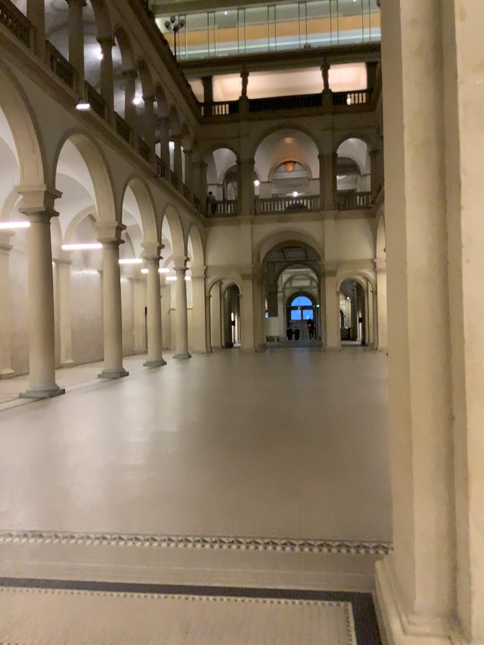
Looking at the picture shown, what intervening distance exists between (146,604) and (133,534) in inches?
41.3

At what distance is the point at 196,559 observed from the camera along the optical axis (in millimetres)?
3559

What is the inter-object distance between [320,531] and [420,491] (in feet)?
6.06

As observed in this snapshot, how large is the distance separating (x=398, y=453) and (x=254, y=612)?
1227 millimetres

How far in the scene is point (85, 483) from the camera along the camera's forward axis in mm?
4945

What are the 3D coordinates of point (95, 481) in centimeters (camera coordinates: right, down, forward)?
(-135, 155, 500)

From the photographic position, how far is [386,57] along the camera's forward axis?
265 centimetres

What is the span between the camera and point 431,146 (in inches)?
89.3

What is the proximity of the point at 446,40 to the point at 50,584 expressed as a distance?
3544 millimetres

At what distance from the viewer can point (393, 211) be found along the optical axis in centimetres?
240

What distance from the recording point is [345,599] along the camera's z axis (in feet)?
9.84

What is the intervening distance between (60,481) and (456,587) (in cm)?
380

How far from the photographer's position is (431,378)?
7.60 feet

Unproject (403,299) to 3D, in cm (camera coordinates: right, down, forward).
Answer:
(73, -7, 242)

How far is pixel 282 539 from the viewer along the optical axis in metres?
3.84

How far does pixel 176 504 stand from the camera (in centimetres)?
456

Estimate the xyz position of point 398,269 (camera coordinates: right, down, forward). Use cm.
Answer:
(71, -21, 242)
